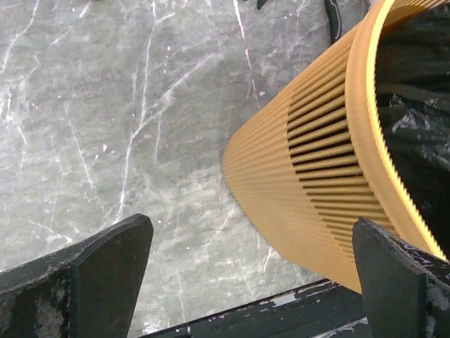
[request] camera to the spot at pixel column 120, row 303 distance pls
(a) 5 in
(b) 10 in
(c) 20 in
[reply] (a)
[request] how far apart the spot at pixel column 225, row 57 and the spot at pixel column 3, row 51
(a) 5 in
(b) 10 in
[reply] (b)
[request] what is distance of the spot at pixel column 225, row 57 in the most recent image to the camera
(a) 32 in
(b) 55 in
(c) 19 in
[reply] (c)
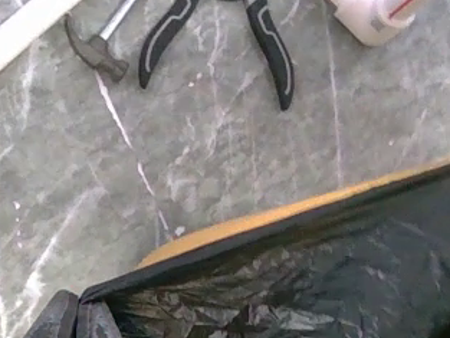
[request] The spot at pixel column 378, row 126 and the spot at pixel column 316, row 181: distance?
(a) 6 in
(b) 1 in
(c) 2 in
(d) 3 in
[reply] (d)
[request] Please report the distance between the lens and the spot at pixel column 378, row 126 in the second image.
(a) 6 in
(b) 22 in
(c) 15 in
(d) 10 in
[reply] (b)
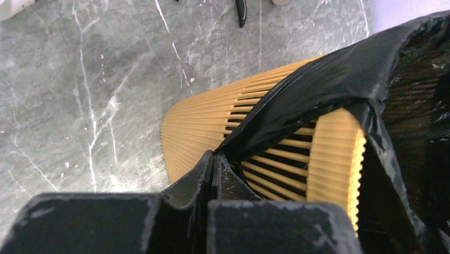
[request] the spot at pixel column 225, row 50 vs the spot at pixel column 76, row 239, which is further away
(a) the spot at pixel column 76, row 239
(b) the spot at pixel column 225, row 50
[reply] (b)
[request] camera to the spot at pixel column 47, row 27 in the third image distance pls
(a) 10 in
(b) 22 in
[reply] (a)
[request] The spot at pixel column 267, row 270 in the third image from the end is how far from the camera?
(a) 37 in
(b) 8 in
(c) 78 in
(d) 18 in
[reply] (d)
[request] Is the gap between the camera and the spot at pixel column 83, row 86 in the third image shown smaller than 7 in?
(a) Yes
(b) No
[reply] (b)
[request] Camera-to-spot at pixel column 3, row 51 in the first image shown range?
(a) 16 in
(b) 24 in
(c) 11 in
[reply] (a)
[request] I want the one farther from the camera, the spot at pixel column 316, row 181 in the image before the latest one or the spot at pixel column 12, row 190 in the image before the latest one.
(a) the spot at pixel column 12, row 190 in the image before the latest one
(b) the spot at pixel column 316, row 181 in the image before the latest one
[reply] (b)
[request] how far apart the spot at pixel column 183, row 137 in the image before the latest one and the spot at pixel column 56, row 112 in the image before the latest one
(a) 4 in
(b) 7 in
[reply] (a)
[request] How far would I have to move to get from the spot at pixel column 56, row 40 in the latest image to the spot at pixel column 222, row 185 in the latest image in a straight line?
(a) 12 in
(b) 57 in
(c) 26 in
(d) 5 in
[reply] (a)
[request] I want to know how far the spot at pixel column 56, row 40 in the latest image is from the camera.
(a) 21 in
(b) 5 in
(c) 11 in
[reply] (c)
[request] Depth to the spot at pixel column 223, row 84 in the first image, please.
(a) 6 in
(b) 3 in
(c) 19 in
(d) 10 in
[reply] (c)
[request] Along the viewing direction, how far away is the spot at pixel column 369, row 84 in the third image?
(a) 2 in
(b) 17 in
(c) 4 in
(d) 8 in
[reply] (c)
